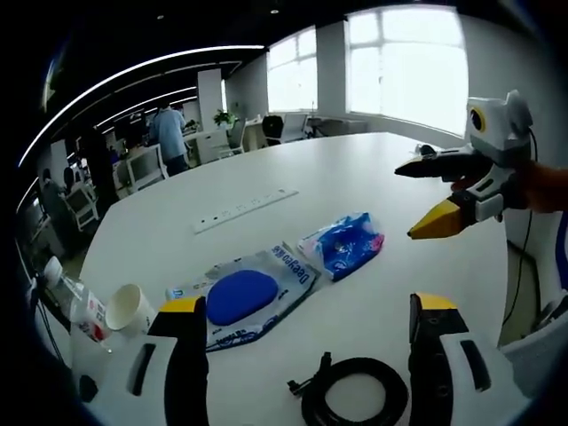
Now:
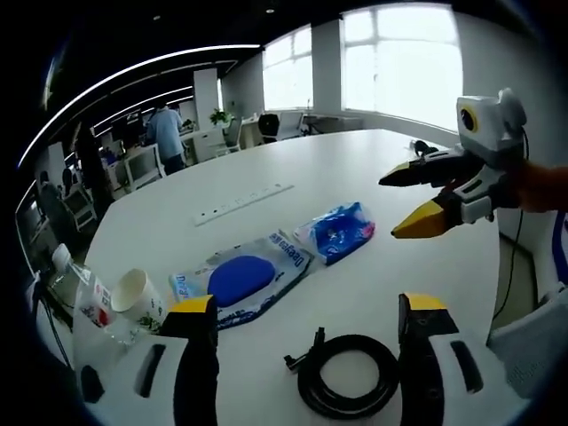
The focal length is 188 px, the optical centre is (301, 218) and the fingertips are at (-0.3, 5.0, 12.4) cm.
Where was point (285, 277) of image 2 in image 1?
[289, 295]
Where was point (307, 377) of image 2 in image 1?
[311, 402]
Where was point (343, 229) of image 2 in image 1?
[351, 242]
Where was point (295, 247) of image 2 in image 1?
[300, 262]
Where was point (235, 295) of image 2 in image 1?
[235, 313]
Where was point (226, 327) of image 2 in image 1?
[226, 348]
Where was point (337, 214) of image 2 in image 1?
[345, 225]
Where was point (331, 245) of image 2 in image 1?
[338, 260]
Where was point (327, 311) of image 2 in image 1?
[332, 331]
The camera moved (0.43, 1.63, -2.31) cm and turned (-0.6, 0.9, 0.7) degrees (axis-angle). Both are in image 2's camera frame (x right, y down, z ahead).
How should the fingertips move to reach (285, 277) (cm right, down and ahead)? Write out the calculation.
Same point in image 1: (289, 295)
Lens distortion: too large to triangulate
Estimated depth ≈ 26.1 cm
Right of the camera ≈ -2.3 cm
Down from the camera ≈ 8.5 cm
From the fingertips = (right, down, depth) - fingertips = (-2.3, 8.5, 26.1) - (-0.3, 5.0, 12.4) = (-2.0, 3.5, 13.7) cm
Would the fingertips close on that exact spot? no
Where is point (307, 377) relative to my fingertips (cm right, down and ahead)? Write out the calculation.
Same point in image 1: (311, 402)
Lens distortion: too large to triangulate
Estimated depth ≈ 14.3 cm
Right of the camera ≈ 0.6 cm
Down from the camera ≈ 16.5 cm
From the fingertips = (right, down, depth) - fingertips = (0.6, 16.5, 14.3) - (-0.3, 5.0, 12.4) = (0.9, 11.5, 1.9) cm
Would the fingertips close on that exact spot? no
